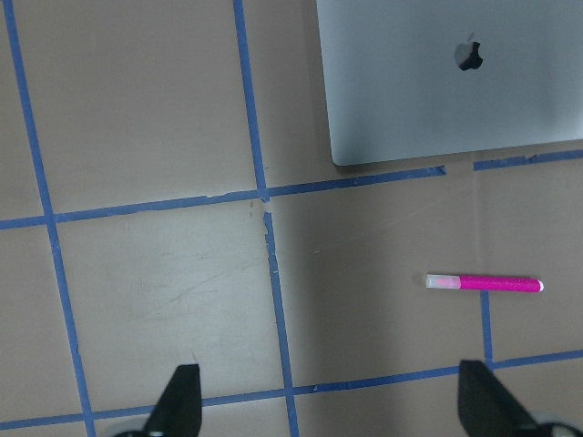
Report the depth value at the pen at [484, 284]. ~47.9 centimetres
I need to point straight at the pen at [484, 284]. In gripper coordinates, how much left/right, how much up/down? right by 20.1 centimetres, down by 5.1 centimetres
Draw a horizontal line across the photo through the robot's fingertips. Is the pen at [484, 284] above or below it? above
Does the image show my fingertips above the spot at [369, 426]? yes
